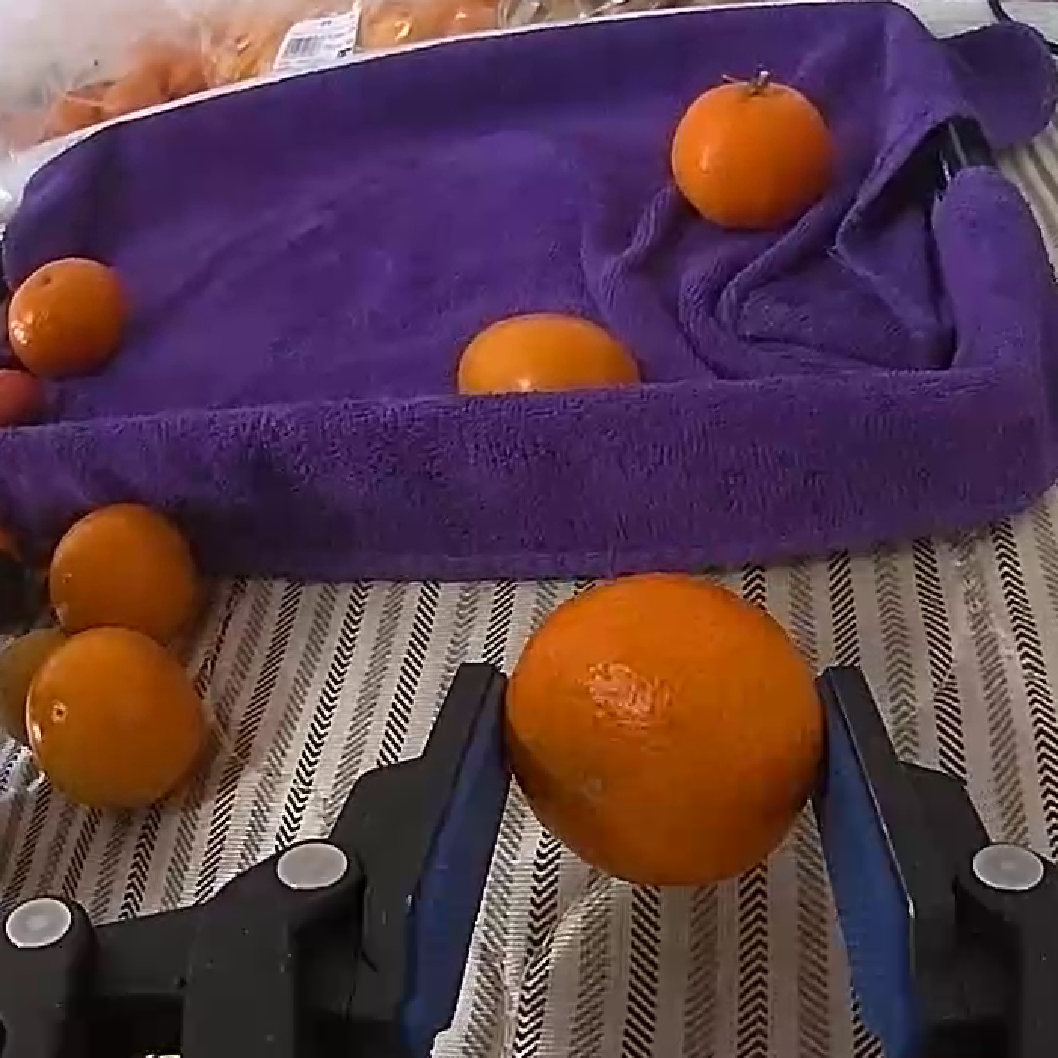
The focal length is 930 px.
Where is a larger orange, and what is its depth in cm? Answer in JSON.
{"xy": [666, 723], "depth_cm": 10.0}
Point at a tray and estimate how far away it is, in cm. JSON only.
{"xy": [489, 467], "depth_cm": 16.0}
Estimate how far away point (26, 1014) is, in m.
0.051
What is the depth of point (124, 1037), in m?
0.060
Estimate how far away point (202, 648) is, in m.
0.175
